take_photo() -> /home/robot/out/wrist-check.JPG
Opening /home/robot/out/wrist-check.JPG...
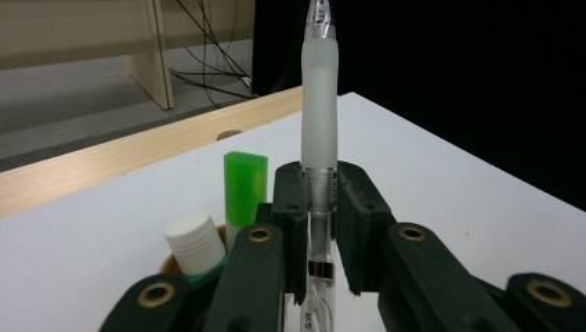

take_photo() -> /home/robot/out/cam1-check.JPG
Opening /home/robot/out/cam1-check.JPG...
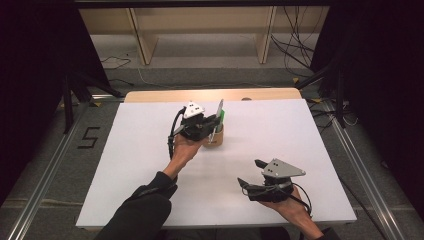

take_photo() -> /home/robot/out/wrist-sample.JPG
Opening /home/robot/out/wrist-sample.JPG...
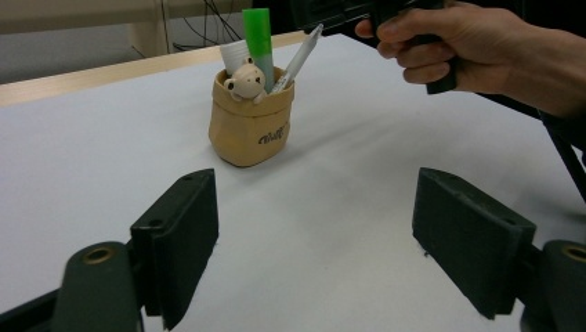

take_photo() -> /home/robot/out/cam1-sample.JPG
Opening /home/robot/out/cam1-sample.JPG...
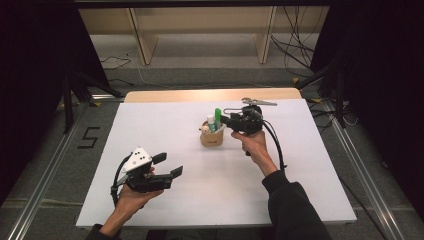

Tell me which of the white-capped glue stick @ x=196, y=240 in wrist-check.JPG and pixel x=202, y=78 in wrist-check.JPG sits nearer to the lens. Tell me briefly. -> The white-capped glue stick @ x=196, y=240 in wrist-check.JPG, by the look of it.
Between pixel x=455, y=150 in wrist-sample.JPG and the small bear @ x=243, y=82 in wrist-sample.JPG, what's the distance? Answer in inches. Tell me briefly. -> Estimated: 11.2 inches.
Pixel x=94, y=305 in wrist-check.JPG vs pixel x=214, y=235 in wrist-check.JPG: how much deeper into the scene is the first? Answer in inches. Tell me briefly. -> My estimate is 2.0 inches.
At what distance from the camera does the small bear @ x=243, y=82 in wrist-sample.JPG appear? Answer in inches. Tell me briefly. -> Its depth is about 9.3 inches.
